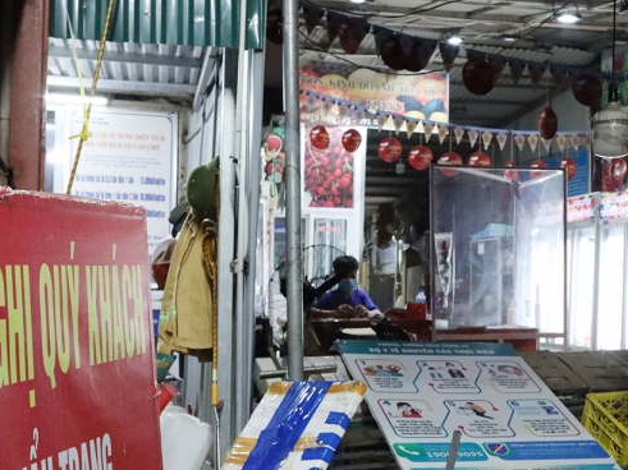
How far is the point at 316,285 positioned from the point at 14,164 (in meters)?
7.34

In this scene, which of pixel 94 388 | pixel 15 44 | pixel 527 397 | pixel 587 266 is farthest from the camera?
pixel 587 266

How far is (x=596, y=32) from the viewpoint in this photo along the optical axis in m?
12.5

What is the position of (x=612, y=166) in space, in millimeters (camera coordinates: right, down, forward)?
(4542, -1065, 13557)

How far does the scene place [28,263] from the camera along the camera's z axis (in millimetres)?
2096

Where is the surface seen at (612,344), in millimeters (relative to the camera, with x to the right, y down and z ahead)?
(4788, 1738, 14057)

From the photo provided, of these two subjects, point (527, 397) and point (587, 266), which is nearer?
point (527, 397)

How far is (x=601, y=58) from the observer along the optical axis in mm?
13671

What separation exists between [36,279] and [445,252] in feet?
27.7

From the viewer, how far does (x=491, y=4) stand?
35.6ft

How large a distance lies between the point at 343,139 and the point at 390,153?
0.75 m

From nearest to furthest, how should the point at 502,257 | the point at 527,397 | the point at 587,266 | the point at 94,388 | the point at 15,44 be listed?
the point at 94,388 < the point at 15,44 < the point at 527,397 < the point at 502,257 < the point at 587,266

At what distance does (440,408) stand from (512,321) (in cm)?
577

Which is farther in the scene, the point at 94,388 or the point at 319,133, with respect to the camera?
the point at 319,133

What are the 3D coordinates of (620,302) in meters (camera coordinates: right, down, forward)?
(4.81, 1.03, 13.74)

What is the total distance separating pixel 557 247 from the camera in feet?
34.1

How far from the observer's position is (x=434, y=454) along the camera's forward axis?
4527 mm

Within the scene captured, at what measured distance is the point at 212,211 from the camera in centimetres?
593

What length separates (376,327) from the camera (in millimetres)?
9238

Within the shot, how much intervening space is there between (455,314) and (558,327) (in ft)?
10.9

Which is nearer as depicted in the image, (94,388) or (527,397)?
(94,388)

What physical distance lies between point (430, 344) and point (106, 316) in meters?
3.60

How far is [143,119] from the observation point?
9.14m
